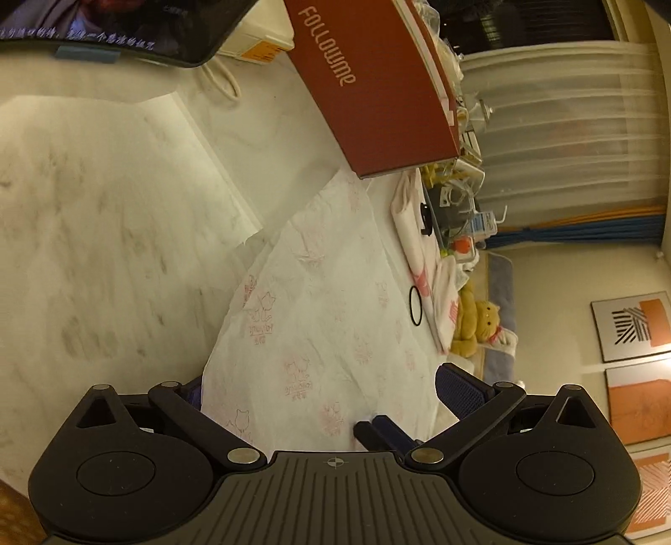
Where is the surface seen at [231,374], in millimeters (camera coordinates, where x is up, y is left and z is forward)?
(-42, 53, 151)

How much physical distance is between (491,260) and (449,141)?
2038mm

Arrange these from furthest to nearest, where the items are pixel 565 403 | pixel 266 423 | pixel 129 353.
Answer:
pixel 266 423
pixel 129 353
pixel 565 403

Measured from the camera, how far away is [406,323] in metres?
0.377

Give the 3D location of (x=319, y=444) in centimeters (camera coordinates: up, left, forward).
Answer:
(-11.0, 1.1, 20.8)

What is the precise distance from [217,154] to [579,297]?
234.8cm

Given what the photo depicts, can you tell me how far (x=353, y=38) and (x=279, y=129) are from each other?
0.325 ft

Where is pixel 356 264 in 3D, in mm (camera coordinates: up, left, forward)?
(23, -19, 276)

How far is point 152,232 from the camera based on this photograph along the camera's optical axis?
120mm

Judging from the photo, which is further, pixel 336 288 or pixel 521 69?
pixel 521 69

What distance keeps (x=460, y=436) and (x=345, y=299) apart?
19.2 cm

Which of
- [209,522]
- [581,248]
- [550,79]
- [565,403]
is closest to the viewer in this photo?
[209,522]

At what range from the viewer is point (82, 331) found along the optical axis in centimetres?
8.9

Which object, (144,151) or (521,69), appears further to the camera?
(521,69)

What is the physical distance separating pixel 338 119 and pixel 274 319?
7.30 inches

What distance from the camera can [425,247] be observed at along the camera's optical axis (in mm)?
440

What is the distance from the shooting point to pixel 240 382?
15.5cm

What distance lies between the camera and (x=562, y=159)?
1.631 metres

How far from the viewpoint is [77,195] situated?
0.088 meters

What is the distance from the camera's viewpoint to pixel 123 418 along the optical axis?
0.066m

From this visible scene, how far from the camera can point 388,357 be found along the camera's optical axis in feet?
1.054

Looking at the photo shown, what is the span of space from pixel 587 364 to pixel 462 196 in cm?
168.6
